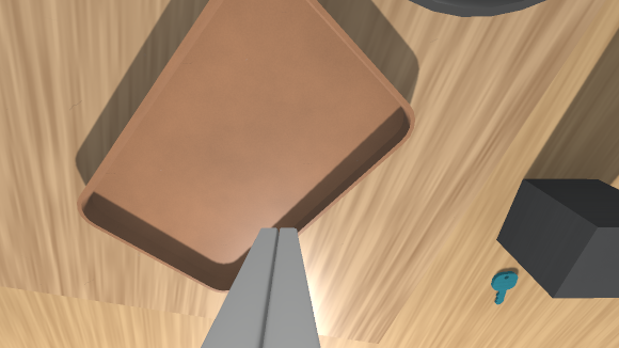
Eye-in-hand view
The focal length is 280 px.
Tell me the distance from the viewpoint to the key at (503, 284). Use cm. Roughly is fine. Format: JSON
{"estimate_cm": 25}

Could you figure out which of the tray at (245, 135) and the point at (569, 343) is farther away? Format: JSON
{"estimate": "point at (569, 343)"}

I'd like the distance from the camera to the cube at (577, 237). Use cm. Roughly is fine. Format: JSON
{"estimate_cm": 17}

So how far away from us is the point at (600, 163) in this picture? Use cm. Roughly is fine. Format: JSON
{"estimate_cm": 20}

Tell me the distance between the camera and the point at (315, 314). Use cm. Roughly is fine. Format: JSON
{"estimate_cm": 26}

